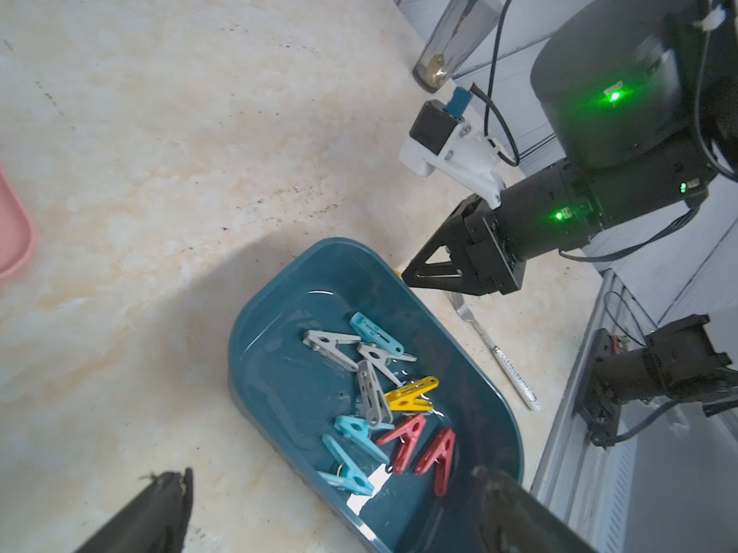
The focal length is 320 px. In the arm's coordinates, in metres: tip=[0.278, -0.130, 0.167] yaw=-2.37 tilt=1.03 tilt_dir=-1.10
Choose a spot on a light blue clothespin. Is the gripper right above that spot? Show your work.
Light blue clothespin: pixel (348, 479)
Going straight down, the gripper lands at: (220, 478)
Gap right in the image ≈ 0.093 m
Gap up in the image ≈ -0.001 m
Image right, in the arm's axes = (cos(yaw), sin(yaw)) = (cos(-2.37), sin(-2.37)) = (-0.717, -0.697)
Image up, in the arm's axes = (-sin(yaw), cos(yaw)) = (0.697, -0.717)
Move = gap right · image right + gap up · image up = 0.093 · (-0.717, -0.697) + (-0.001) · (0.697, -0.717) = (-0.067, -0.064) m
New position = tip + move = (0.278, -0.130) + (-0.067, -0.064) = (0.211, -0.194) m
Distance to move = √((-0.067)² + (-0.064)²) = 0.093 m
Lined up (within 0.02 m)? 0.093 ≥ 0.02, so no
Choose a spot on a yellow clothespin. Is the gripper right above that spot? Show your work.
Yellow clothespin: pixel (404, 399)
Going straight down, the gripper lands at: (220, 478)
Gap right in the image ≈ 0.149 m
Gap up in the image ≈ 0.059 m
Image right, in the arm's axes = (cos(yaw), sin(yaw)) = (cos(-2.37), sin(-2.37)) = (-0.717, -0.697)
Image up, in the arm's axes = (-sin(yaw), cos(yaw)) = (0.697, -0.717)
Move = gap right · image right + gap up · image up = 0.149 · (-0.717, -0.697) + 0.059 · (0.697, -0.717) = (-0.066, -0.146) m
New position = tip + move = (0.278, -0.130) + (-0.066, -0.146) = (0.212, -0.276) m
Distance to move = √((-0.066)² + (-0.146)²) = 0.160 m
Lined up (within 0.02 m)? 0.160 ≥ 0.02, so no
